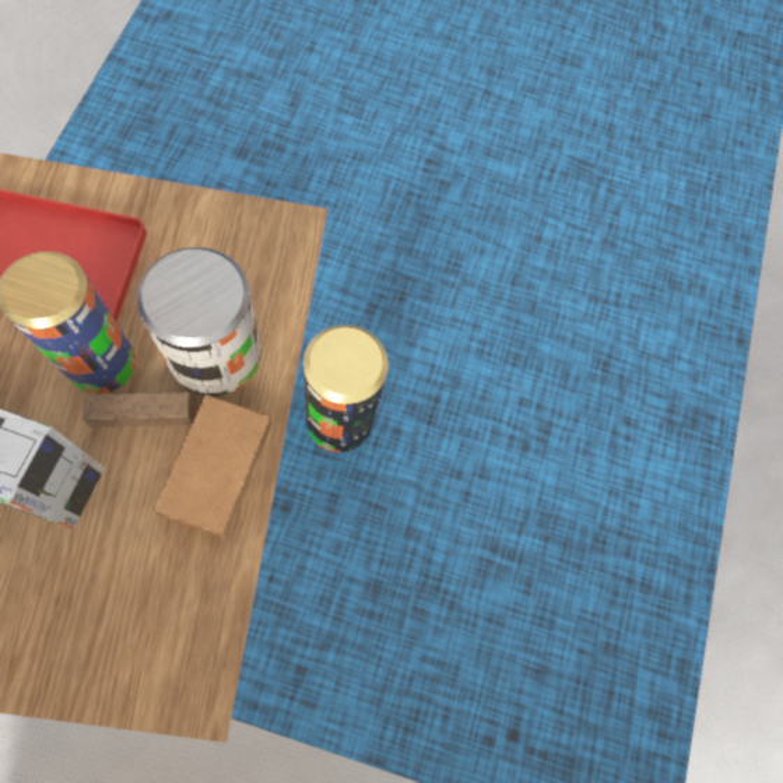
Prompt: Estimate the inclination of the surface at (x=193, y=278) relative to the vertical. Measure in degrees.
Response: 90

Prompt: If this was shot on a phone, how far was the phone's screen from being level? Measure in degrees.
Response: 20

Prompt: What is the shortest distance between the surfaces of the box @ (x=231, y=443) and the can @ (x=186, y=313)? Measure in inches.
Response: 0.2

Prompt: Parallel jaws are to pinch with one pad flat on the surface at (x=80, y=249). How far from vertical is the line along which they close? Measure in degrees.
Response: 0

